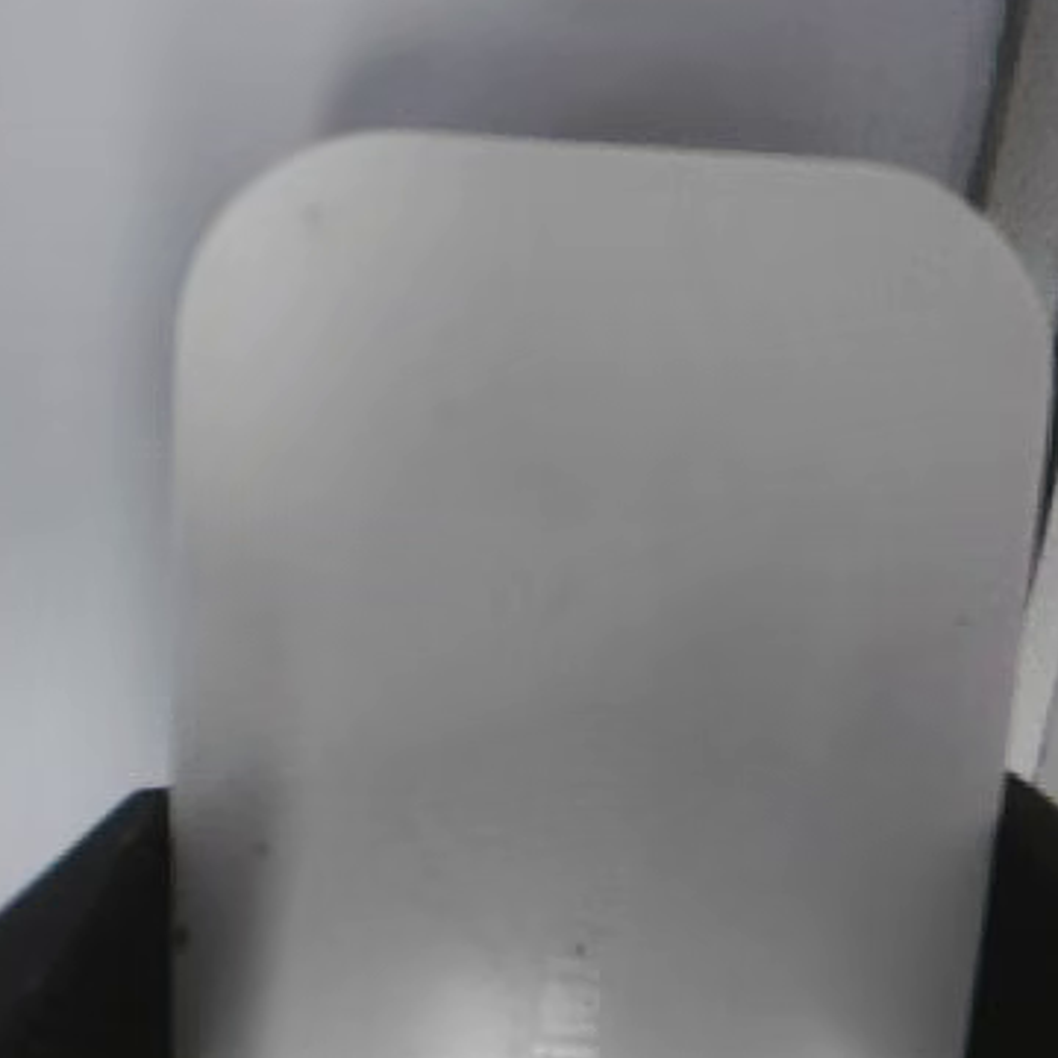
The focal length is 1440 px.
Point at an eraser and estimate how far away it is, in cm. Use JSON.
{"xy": [592, 718], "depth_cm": 10.0}
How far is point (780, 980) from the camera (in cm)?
10.3
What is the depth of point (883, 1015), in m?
0.104
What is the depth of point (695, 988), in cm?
10.3
